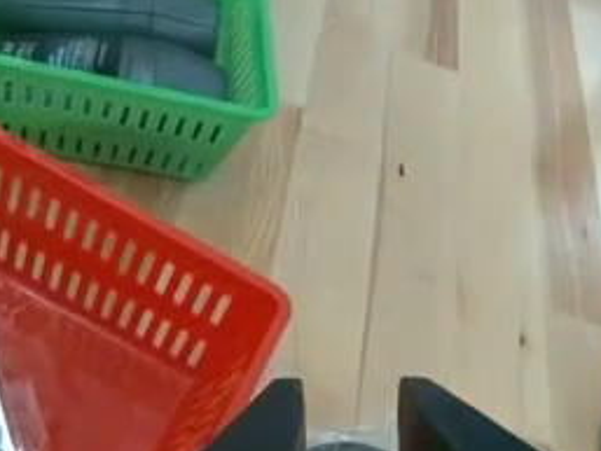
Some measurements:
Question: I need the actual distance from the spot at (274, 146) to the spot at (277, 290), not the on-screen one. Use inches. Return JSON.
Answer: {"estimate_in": 5.4}

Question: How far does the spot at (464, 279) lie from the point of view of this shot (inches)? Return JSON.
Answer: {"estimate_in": 14.0}

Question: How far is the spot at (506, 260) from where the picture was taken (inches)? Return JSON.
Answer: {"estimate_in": 14.7}

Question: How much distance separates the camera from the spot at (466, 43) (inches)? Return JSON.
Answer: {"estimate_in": 18.9}

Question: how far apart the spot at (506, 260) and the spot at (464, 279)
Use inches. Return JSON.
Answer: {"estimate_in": 1.2}

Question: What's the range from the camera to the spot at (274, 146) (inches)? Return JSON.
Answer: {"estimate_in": 14.3}

